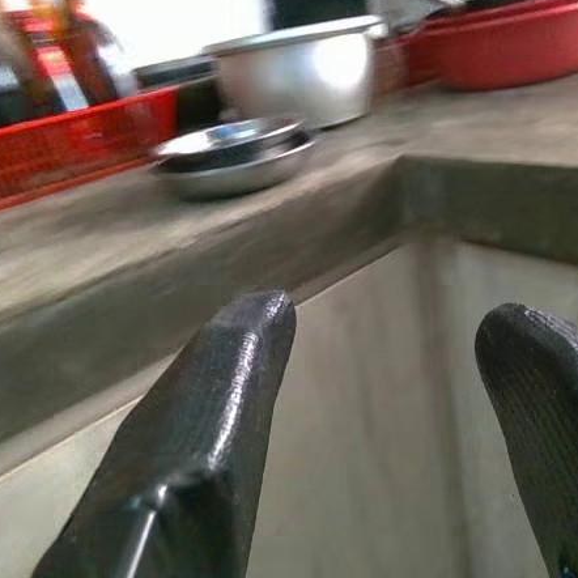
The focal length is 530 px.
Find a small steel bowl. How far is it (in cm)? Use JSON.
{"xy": [222, 182], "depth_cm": 44.1}
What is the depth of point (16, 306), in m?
0.323
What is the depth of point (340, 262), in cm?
48.1
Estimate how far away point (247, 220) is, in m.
0.407
